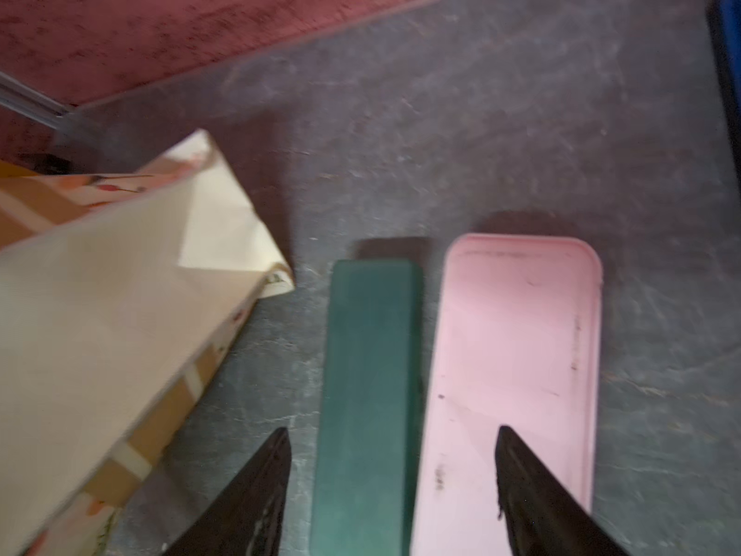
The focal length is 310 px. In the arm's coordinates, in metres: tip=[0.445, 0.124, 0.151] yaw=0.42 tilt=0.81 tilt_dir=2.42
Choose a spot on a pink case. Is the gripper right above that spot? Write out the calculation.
Pink case: at (518, 327)
Spot straight below the gripper: (460, 406)
Gap right in the picture ≈ 0.037 m
Gap up in the picture ≈ 0.044 m
Picture right, in the arm's axes = (cos(yaw), sin(yaw)) = (cos(0.42), sin(0.42)) = (0.913, 0.408)
Picture up, in the arm's axes = (-sin(yaw), cos(yaw)) = (-0.408, 0.913)
Move = gap right × picture right + gap up × picture up = 0.037 × (0.913, 0.408) + 0.044 × (-0.408, 0.913) = (0.016, 0.055) m
New position = tip + move = (0.445, 0.124) + (0.016, 0.055) = (0.461, 0.179) m
Length of the move = √(0.016² + 0.055²) = 0.057 m
Lined up (within 0.02 m)? 0.057 ≥ 0.02, so no
